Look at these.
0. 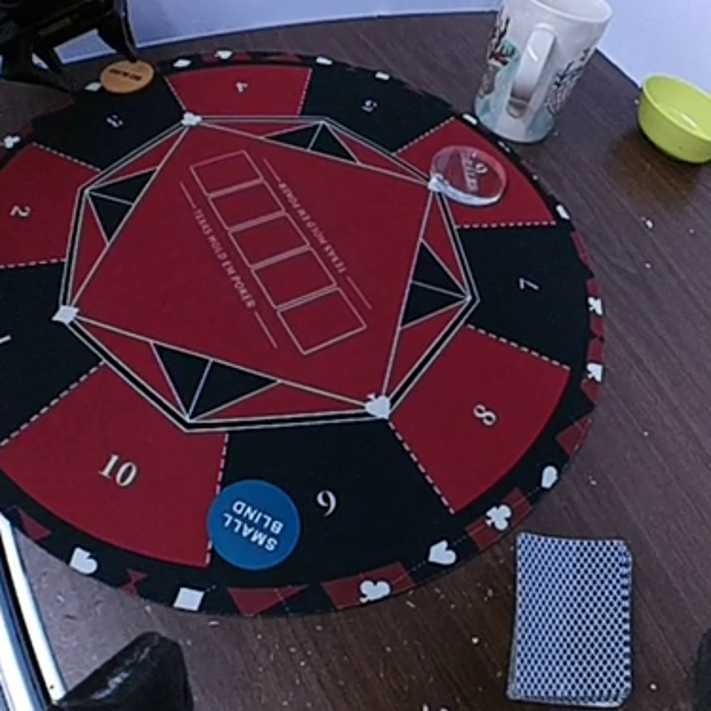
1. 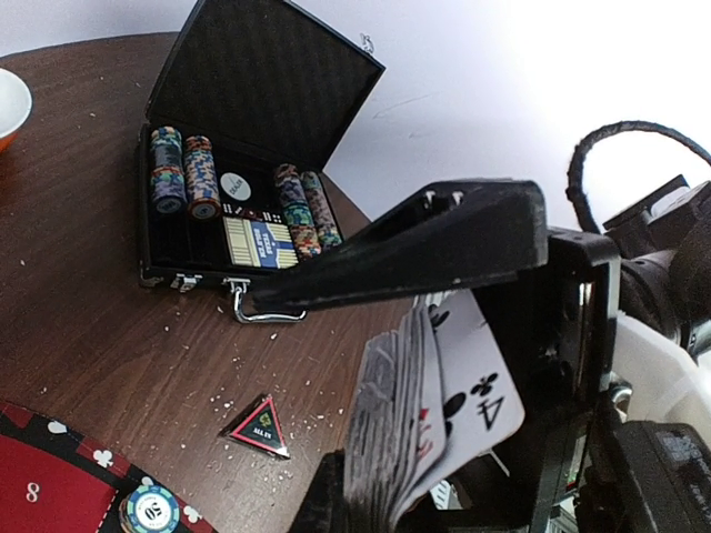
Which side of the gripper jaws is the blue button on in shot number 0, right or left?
Left.
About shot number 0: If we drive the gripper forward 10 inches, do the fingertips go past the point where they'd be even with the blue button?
Yes.
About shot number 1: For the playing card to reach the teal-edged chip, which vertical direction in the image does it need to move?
Down.
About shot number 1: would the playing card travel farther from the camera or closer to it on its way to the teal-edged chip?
Farther.
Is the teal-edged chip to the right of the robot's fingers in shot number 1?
No.
